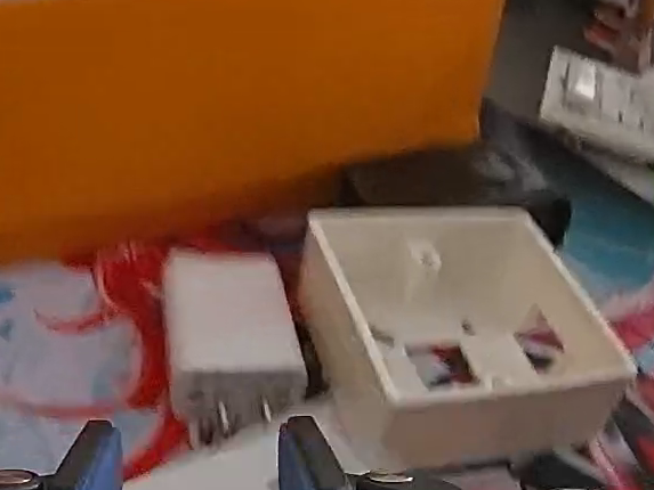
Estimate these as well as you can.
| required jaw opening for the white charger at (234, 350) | 3.9 centimeters. |
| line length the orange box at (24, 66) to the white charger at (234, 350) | 10.8 centimeters. |
